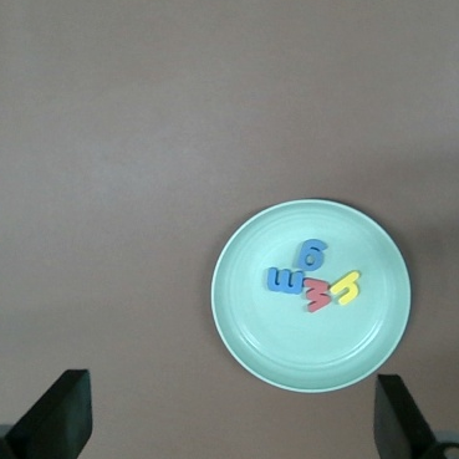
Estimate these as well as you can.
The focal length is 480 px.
State the distance between the gripper fingertips and the blue plate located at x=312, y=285. Round it.

About 0.34 meters.

